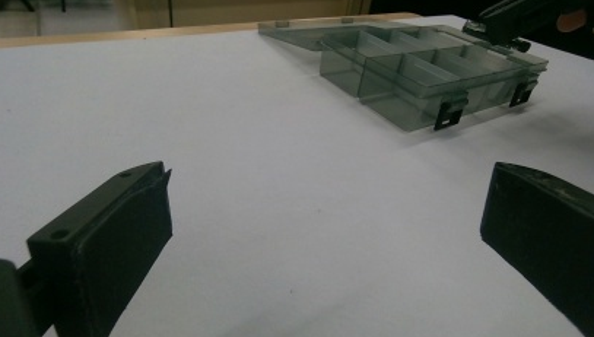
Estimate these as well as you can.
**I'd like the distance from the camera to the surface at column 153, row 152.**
The surface at column 153, row 152 is at a depth of 20.7 centimetres.

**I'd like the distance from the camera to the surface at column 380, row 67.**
The surface at column 380, row 67 is at a depth of 25.9 centimetres.

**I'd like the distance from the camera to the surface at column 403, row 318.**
The surface at column 403, row 318 is at a depth of 14.0 centimetres.

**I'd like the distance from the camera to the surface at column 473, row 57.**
The surface at column 473, row 57 is at a depth of 33.5 centimetres.

